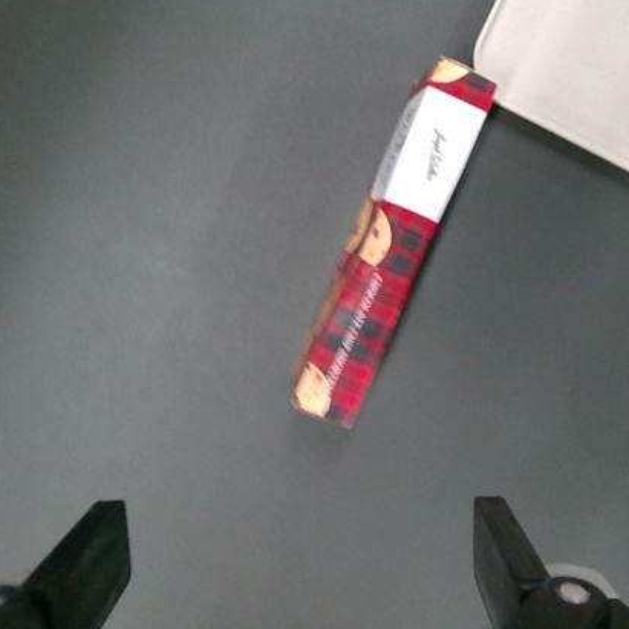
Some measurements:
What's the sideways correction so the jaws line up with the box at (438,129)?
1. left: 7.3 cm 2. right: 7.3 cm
2
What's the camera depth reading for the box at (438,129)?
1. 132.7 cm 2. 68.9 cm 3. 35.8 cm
3
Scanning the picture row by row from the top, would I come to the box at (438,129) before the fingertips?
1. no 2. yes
2
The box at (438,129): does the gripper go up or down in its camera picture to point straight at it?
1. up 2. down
1
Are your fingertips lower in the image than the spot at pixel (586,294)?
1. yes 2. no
1
